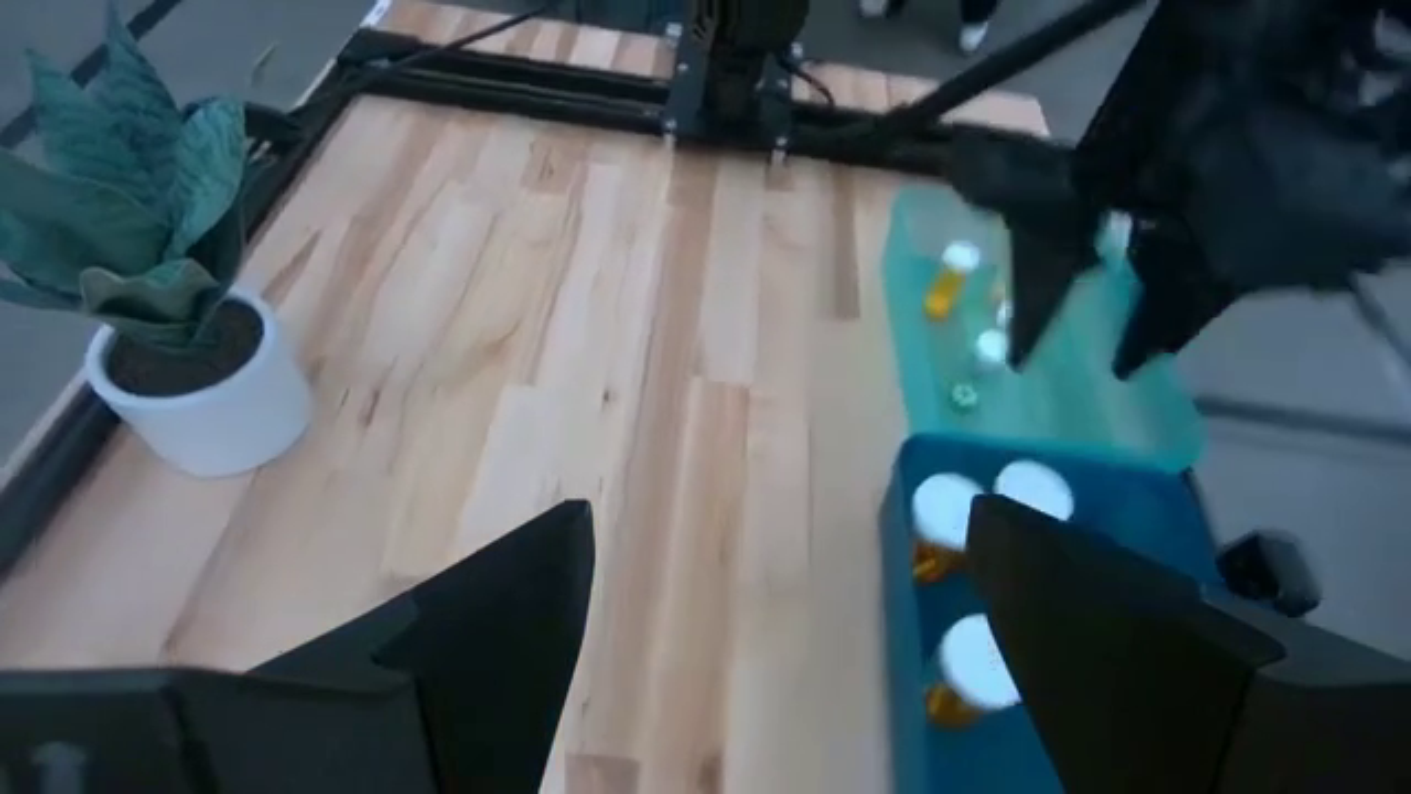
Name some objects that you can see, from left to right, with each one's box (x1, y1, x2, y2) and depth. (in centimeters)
- green potted plant: [0, 7, 311, 476], 32.4 cm
- white plant pot: [84, 289, 313, 476], 42.0 cm
- blue plastic bin: [880, 434, 1219, 794], 46.0 cm

